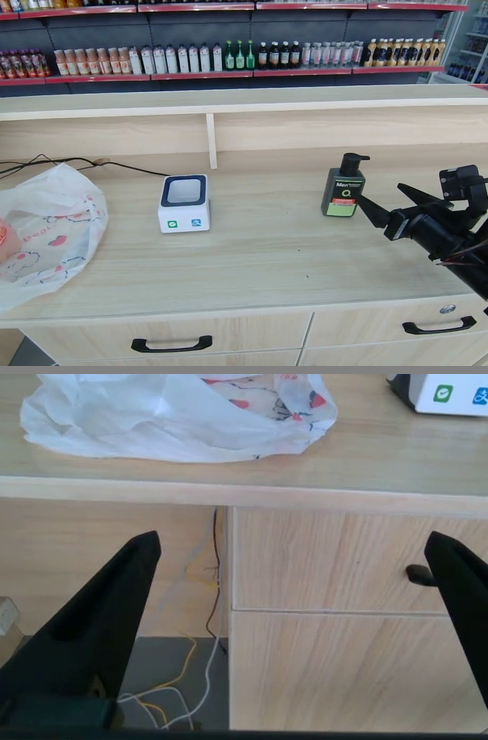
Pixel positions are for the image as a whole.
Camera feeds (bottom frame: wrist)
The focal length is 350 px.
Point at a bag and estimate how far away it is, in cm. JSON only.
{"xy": [175, 407], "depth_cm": 20.3}
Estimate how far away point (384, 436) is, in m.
0.325
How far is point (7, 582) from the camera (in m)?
1.003
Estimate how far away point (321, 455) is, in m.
0.292
